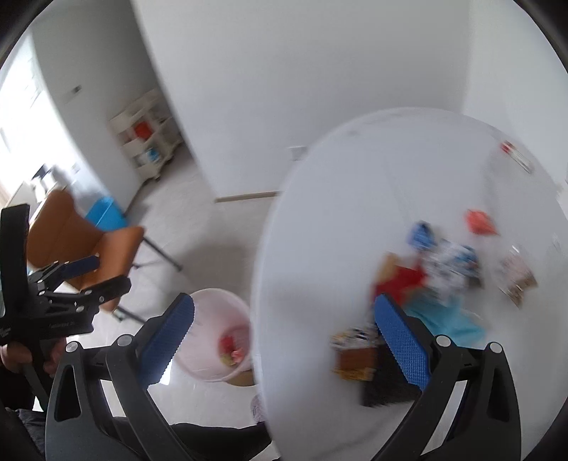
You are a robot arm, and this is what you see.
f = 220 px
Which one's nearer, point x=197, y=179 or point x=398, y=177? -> Point x=398, y=177
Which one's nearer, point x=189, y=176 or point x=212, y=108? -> Point x=212, y=108
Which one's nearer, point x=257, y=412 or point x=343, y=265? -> Point x=343, y=265
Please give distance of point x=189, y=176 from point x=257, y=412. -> 191.3 cm
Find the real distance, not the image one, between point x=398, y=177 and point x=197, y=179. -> 176.2 cm
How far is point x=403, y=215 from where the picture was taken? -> 33.6 cm
